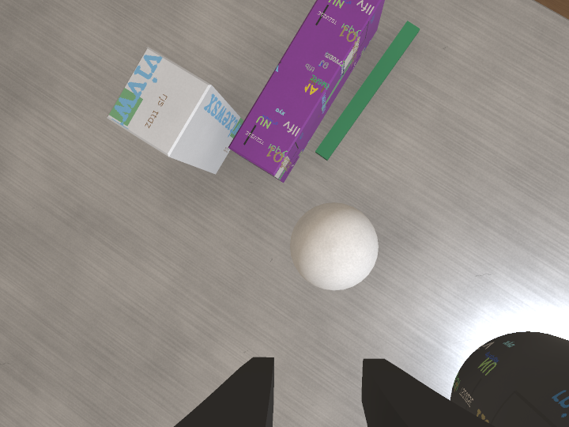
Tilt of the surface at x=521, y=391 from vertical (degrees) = 3
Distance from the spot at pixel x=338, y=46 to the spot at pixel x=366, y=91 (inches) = 1.6
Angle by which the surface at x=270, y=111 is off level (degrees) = 0
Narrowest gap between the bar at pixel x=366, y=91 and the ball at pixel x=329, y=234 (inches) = 1.1
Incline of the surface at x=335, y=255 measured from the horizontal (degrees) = 8
